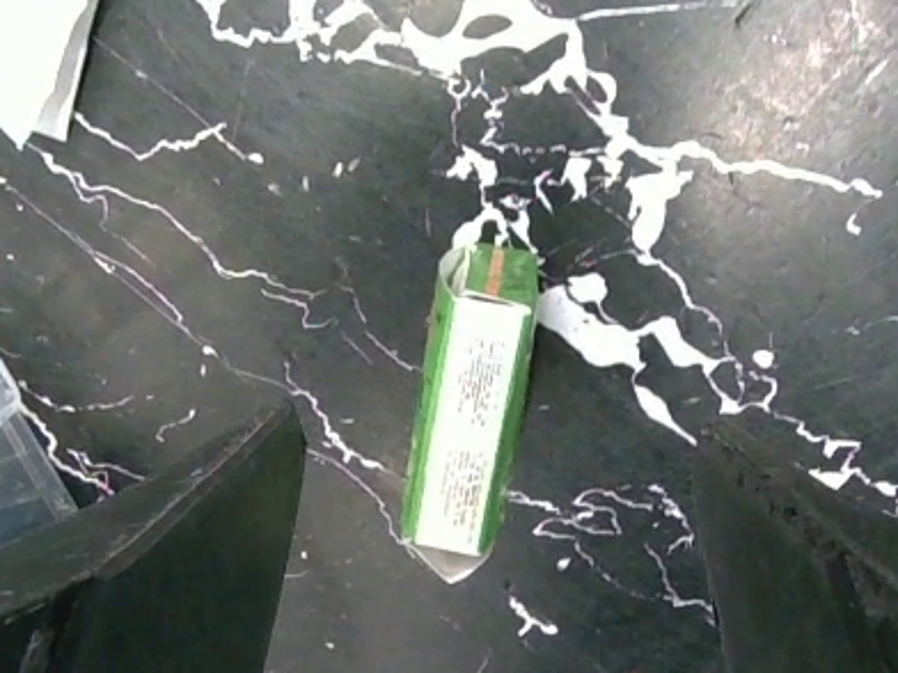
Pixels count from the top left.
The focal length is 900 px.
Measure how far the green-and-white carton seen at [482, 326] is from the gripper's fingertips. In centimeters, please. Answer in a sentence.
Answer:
The green-and-white carton sits 2.4 centimeters from the gripper's fingertips.
